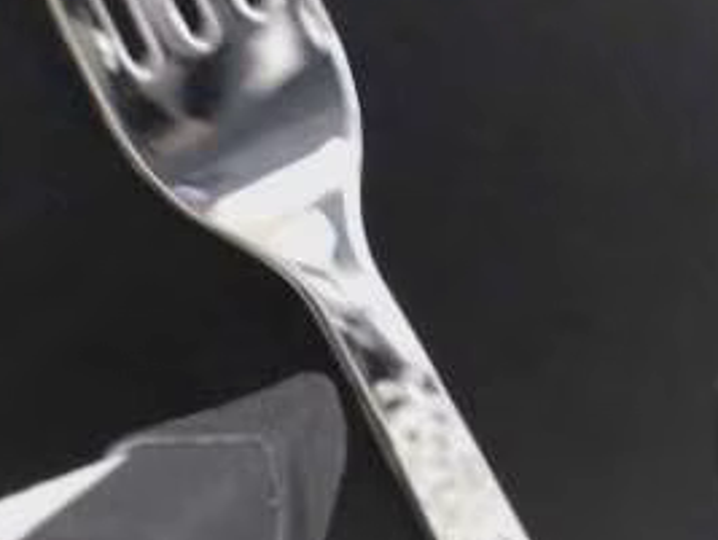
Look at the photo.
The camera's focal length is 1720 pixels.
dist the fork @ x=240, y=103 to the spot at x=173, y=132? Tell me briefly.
It comes to 0.3 in.

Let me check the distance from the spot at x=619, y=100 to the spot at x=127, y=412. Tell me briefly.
roughly 2.6 in

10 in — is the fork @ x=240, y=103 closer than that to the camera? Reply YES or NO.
YES.

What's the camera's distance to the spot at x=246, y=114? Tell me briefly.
7.5 in.

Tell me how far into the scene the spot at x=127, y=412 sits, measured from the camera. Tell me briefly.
Close to 7.7 in.

